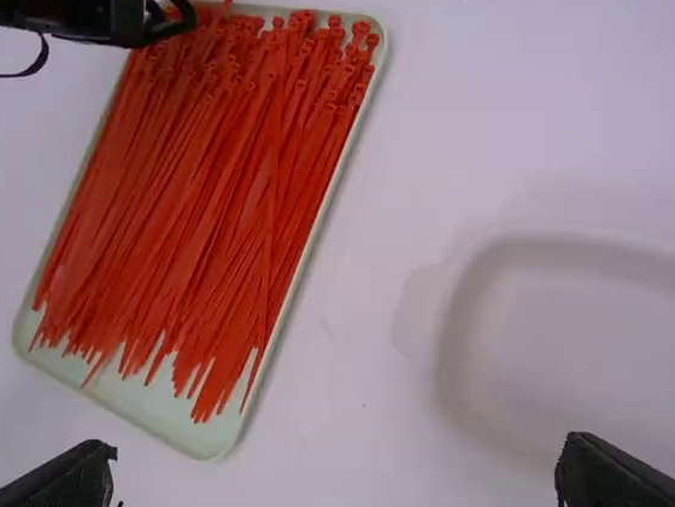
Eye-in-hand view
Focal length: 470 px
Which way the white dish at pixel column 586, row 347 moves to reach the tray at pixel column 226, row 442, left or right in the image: left.
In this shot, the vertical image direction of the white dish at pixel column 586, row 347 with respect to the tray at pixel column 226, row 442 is up.
